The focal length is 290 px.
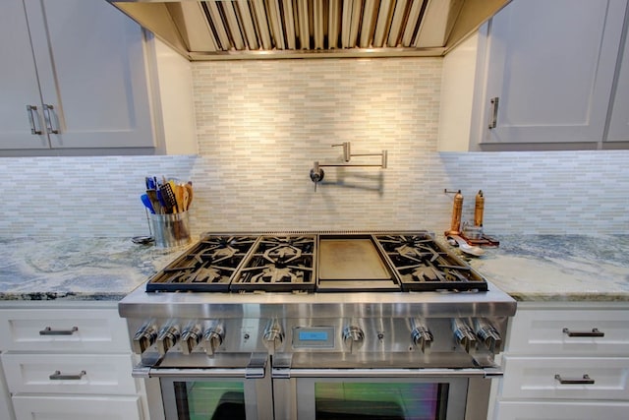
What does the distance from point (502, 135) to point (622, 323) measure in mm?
744

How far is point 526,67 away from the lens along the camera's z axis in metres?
1.04

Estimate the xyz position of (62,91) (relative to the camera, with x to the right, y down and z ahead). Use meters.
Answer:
(-1.00, -0.47, 1.13)

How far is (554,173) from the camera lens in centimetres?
144

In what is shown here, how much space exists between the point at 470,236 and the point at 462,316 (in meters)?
0.63

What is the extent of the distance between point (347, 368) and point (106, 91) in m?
1.37

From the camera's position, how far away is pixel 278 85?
4.62 ft

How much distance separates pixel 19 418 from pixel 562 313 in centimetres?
199

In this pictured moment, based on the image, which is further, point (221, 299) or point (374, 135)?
point (374, 135)

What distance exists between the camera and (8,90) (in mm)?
1128

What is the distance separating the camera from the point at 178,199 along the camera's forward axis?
4.40 ft

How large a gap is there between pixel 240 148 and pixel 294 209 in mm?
425

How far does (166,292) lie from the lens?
3.20ft

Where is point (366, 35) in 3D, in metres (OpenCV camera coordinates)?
(0.22, -0.76, 1.24)

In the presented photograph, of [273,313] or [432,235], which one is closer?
[273,313]

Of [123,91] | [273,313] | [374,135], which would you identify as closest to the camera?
[273,313]

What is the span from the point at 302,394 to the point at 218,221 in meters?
0.95

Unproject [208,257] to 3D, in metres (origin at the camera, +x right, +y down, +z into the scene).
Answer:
(-0.46, 0.21, 1.25)

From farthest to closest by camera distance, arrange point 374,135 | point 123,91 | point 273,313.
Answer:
point 374,135, point 123,91, point 273,313

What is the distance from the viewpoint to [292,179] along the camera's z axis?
1515 millimetres

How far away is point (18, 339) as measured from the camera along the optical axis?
1005 millimetres

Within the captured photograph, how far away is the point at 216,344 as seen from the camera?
2.98 feet

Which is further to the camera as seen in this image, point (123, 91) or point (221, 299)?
point (123, 91)
